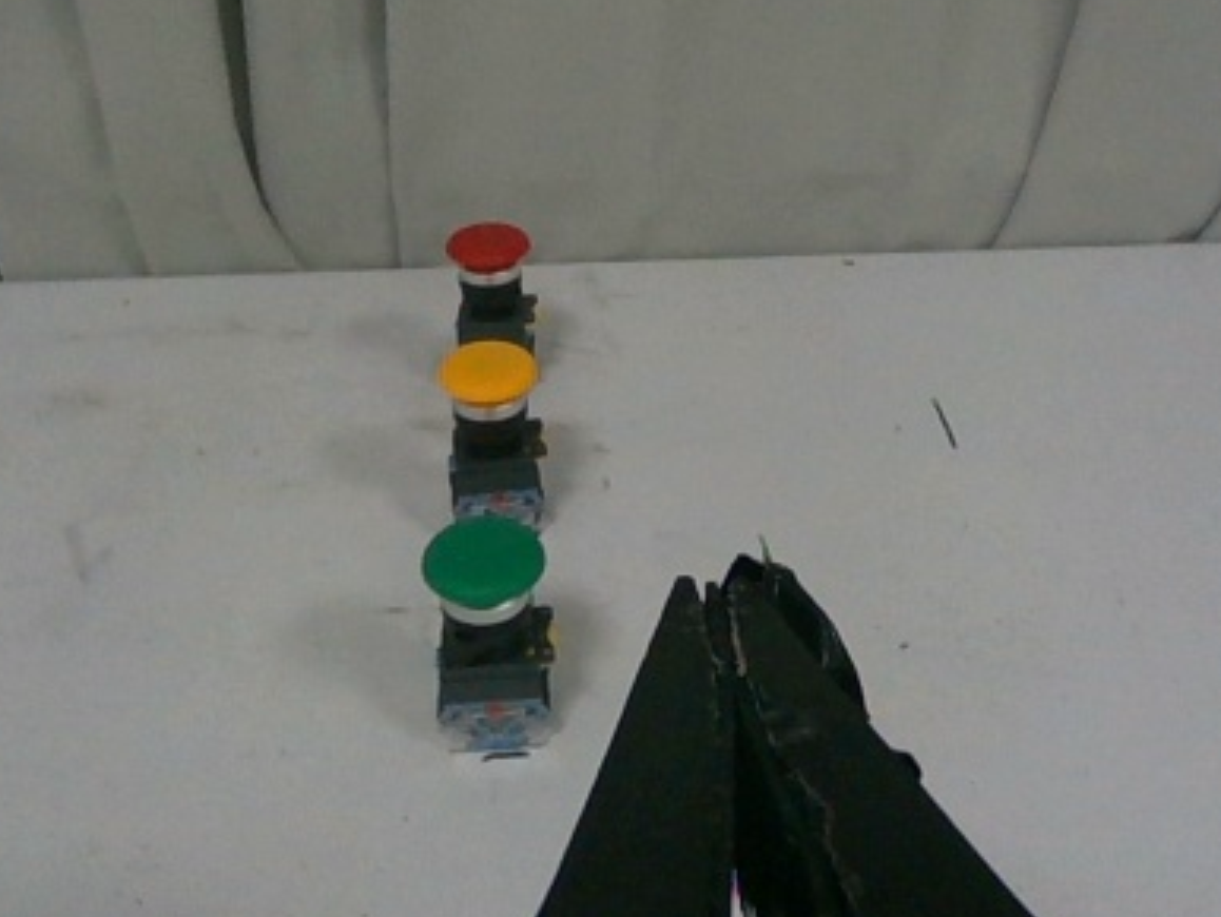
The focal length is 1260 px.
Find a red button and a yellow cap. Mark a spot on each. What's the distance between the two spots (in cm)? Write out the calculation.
Red button: pixel (479, 248), depth ~ 56.6 cm
Yellow cap: pixel (485, 374), depth ~ 47.6 cm
Difference across the image ~ 5.3 cm
Depth difference = 56.6 - 47.6 = 9.0 cm
Straight-line distance = sqrt(difference across the image**2 + depth difference**2) = sqrt(5.3**2 + 9.0**2) = 10.4 cm
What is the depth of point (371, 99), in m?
0.631
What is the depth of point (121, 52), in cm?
60.5
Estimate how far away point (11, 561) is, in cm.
50.7
